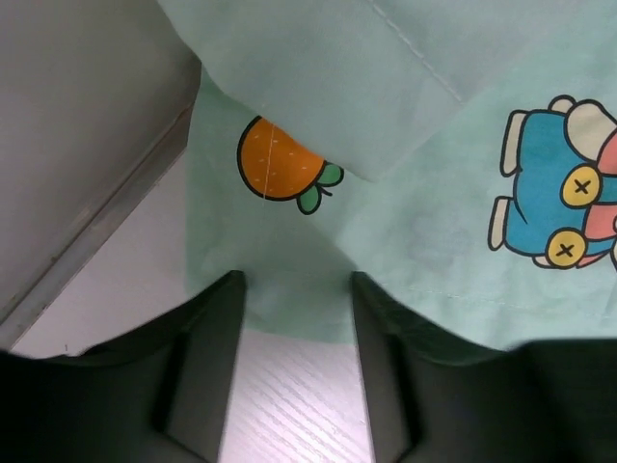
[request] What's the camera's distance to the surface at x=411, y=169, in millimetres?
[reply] 142 millimetres
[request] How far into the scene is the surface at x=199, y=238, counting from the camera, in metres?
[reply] 0.147 metres
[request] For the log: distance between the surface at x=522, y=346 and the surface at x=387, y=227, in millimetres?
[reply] 112 millimetres
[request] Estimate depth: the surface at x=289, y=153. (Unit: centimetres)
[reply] 13.9 centimetres
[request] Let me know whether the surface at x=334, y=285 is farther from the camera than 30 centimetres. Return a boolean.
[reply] false
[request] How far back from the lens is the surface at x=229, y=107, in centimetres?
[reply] 13.7 centimetres
